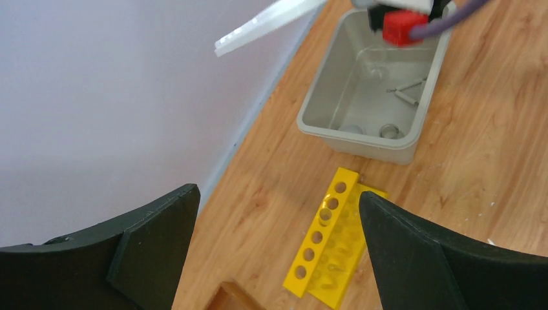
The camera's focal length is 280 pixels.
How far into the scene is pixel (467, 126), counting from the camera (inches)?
It's 20.3in away.
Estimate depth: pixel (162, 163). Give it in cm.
65.7cm.
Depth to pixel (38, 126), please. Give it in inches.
It's about 18.5in away.
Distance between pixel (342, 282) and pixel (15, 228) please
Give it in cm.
About 59.1cm.
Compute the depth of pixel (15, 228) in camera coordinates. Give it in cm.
Maybe 49.1cm.
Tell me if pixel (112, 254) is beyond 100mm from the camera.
No.
